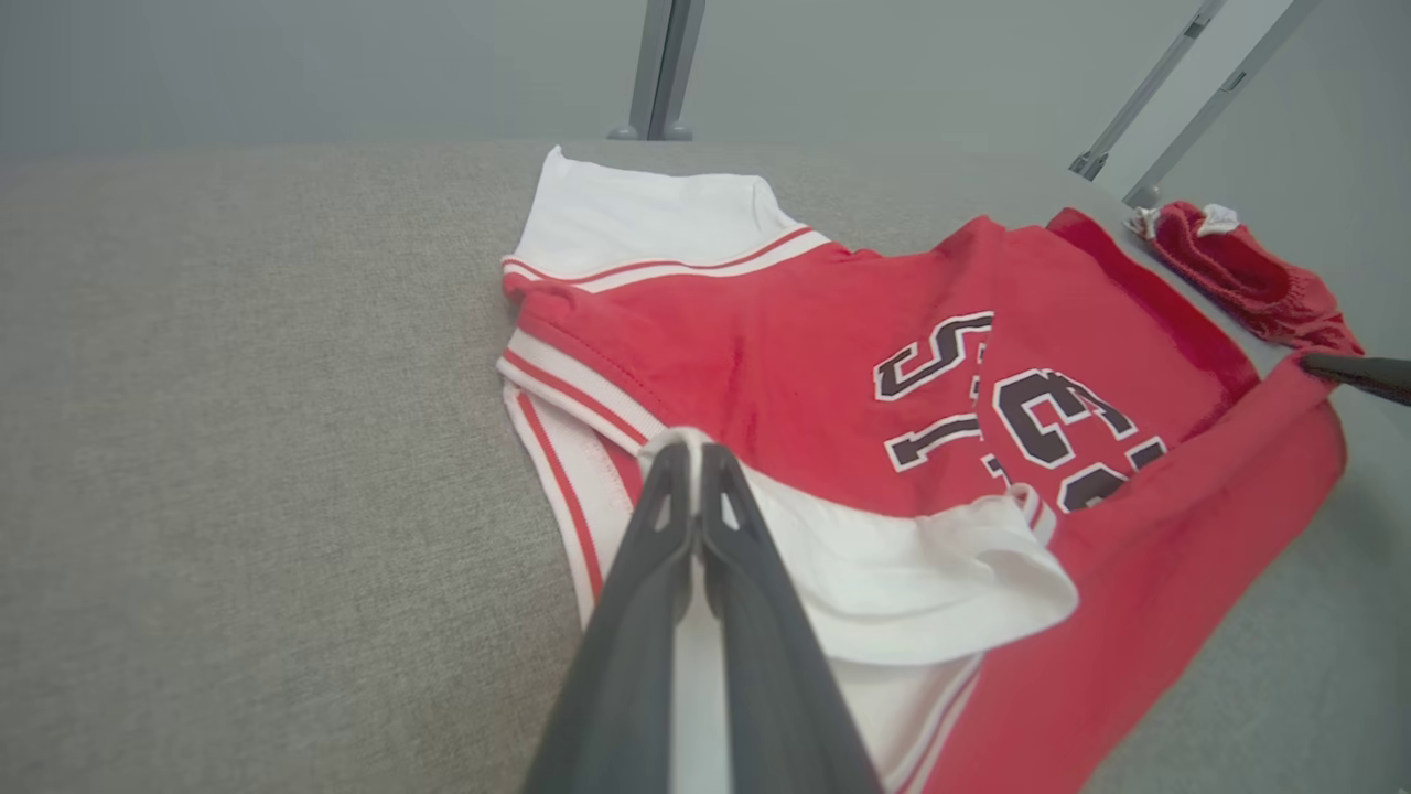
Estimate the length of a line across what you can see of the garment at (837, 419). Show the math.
True span ~ 29.7 cm
Edges: (520, 243), (1209, 626)
Apparent span = sqrt((1209 - 520)**2 + (626 - 243)**2) = 788 px
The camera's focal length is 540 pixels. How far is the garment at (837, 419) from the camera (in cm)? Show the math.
Distance from the camera = focal length * true span / apparent span = 540 * 29.7 / 788 = 20.4 cm
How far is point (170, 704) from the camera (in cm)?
10.7
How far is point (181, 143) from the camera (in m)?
0.40
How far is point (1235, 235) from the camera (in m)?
0.38
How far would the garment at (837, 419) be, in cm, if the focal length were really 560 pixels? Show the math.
Distance from the camera = focal length * true span / apparent span = 560 * 29.7 / 788 = 21.1 cm
